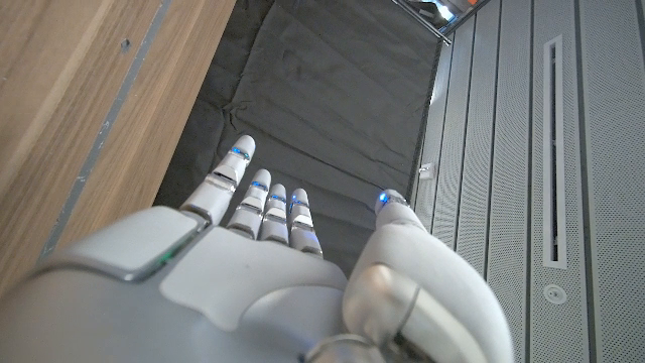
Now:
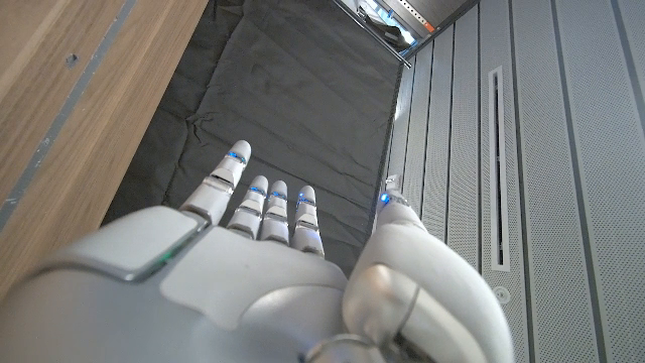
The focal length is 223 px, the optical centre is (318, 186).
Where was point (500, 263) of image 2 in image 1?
[554, 259]
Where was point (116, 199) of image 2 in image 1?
[164, 184]
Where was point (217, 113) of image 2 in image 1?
[250, 101]
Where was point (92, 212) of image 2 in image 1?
[144, 195]
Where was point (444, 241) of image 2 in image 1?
[486, 234]
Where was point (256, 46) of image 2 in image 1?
[287, 32]
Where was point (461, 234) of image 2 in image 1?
[506, 226]
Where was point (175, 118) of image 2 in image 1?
[213, 107]
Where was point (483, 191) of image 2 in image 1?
[534, 179]
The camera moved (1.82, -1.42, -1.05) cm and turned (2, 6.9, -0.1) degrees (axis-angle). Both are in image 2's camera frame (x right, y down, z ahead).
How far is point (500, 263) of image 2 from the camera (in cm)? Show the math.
Match in image 1: (554, 259)
Lens distortion: small, but non-square pixels can throw off triangulation
Depth by eye ≈ 116.9 cm
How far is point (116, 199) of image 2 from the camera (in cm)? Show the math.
Match in image 1: (164, 184)
Lens distortion: small
Without the rotation = (164, 184) rotated by (-2, -6.9, 0.1) degrees = (120, 192)
Disparity in y = 192 - 199 = -7 px, too small to triangulate
Depth by eye ≈ 52.1 cm
